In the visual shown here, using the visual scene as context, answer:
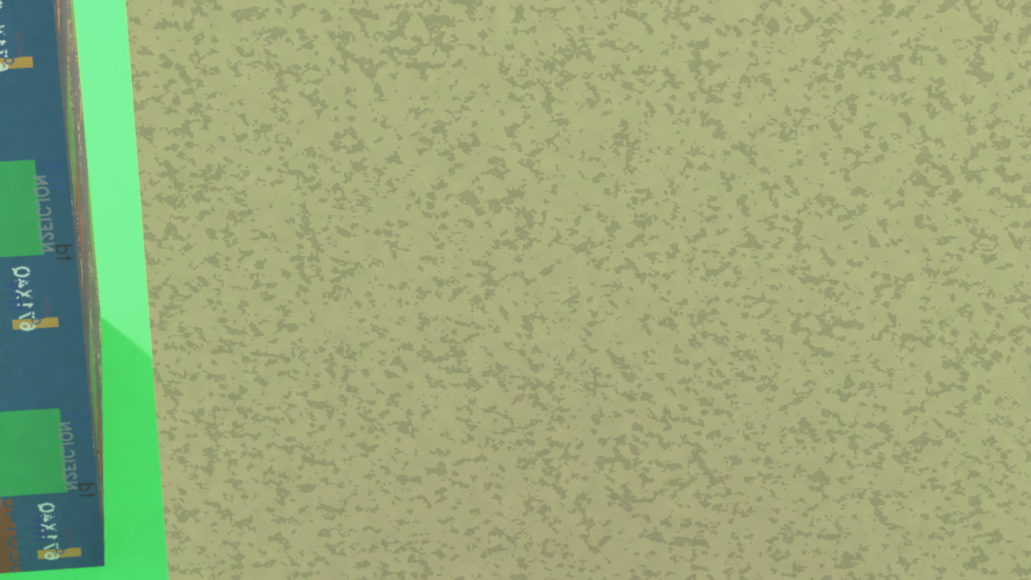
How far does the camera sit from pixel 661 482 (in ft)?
1.429

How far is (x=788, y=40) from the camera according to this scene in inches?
15.27

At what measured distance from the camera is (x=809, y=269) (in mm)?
409

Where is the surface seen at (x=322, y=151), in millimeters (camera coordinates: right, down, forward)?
(-26, -19, 408)

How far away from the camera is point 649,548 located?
1.454 feet

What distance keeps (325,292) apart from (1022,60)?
0.104 m

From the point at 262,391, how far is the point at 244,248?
0.026m

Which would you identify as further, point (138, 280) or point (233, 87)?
point (138, 280)

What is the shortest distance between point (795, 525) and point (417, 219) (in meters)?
0.074

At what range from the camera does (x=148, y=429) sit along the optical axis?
56.0cm

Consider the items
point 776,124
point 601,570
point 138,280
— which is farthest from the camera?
point 138,280

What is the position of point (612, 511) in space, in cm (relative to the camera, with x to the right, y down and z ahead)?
(1.4, 3.3, 44.0)

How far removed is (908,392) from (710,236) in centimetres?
3.8

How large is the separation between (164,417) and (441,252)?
54 mm

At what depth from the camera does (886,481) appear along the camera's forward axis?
1.411 ft

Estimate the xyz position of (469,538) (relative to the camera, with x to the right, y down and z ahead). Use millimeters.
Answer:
(-7, 37, 447)

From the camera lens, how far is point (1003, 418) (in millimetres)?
421

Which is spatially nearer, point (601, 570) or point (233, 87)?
point (233, 87)

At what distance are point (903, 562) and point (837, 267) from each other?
0.054m

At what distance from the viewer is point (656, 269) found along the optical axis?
1.353ft

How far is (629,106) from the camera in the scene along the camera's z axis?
1.303 feet

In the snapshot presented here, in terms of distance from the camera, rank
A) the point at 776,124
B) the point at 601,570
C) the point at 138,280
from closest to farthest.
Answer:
1. the point at 776,124
2. the point at 601,570
3. the point at 138,280
